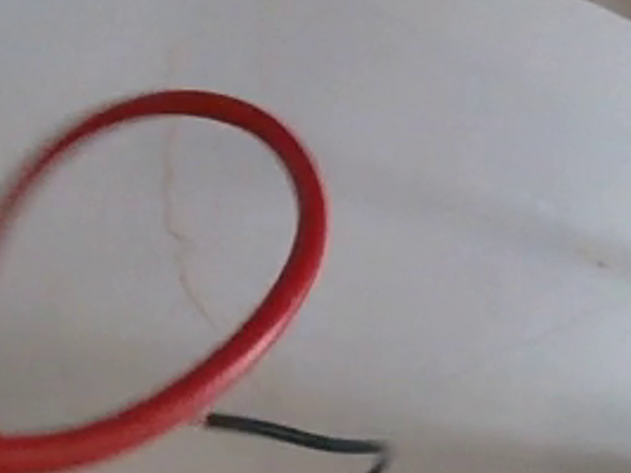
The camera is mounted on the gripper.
[request] From the camera's viewpoint, is pixel [135, 180] closer in than pixel [275, 443]?
[reply] No.
[request] From where this photo was taken, how far away is pixel [232, 266], in millimeters? Just the number.
[reply] 383
[request] Would you say pixel [251, 65] is behind pixel [86, 258], depth-wise, from the camera's view?
[reply] Yes.
[request] distance camera pixel [251, 223]
Answer in millimeters. Just the number.
[reply] 397
[request] Would you say pixel [537, 303] sits under 610 millimeters away from the camera?
[reply] Yes.
[request] Measure how far pixel [232, 266] and pixel [251, 65] are from each other. Answer in millimeters. Just the number.
[reply] 117
[request] If I drew a straight line from pixel [135, 180] to pixel [537, 303], how long would it be, in millimeters? Just the number.
[reply] 181
